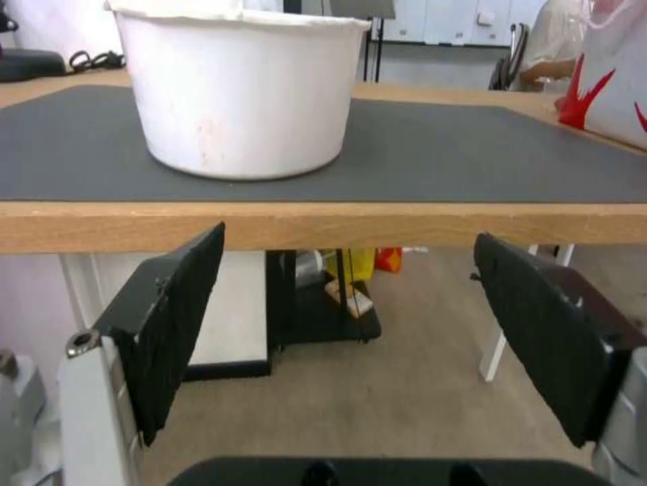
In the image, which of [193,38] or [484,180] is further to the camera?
[484,180]

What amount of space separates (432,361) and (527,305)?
1.276 meters

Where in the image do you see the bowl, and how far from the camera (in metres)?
(239, 85), 0.237 metres

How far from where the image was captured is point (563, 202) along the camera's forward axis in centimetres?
29.9

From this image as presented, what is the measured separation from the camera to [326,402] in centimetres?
111.1

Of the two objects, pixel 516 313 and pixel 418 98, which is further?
pixel 418 98

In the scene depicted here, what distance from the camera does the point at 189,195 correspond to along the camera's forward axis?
26.0 centimetres

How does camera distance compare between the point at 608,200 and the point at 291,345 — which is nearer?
the point at 608,200

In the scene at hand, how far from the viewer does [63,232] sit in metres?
0.237

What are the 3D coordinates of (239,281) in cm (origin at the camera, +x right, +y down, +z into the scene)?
(-26.4, 8.7, 104.3)

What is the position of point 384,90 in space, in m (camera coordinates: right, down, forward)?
(0.135, -0.252, 0.717)

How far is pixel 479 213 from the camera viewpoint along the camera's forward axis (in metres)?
0.275

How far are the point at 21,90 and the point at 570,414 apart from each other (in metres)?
0.699

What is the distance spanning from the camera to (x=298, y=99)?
0.259 metres

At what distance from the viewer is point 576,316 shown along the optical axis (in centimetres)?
8.0

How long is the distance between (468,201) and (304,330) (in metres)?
1.044

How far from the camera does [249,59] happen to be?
0.230 m

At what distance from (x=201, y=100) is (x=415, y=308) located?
4.602ft
